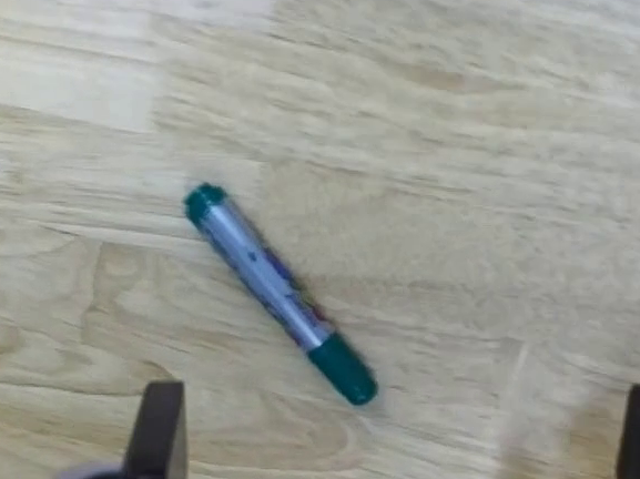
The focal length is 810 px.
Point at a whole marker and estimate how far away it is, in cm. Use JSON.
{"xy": [270, 291], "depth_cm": 34.6}
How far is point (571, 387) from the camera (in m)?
0.350
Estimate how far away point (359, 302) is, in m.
0.359
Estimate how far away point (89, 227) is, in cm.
37.5
